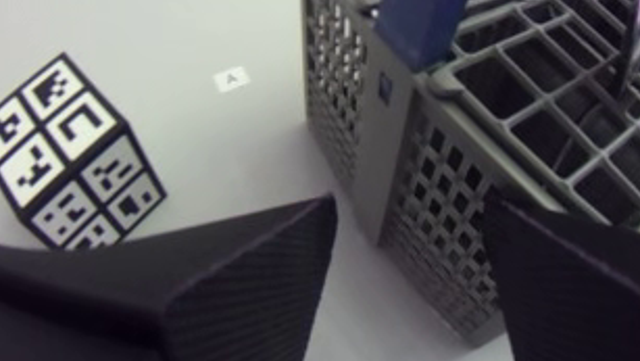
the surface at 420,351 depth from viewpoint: 18.8 cm
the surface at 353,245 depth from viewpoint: 21.3 cm
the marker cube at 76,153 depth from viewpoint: 16.4 cm
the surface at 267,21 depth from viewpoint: 28.4 cm
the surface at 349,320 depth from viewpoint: 19.6 cm
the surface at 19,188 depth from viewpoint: 15.6 cm
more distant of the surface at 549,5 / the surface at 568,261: the surface at 549,5
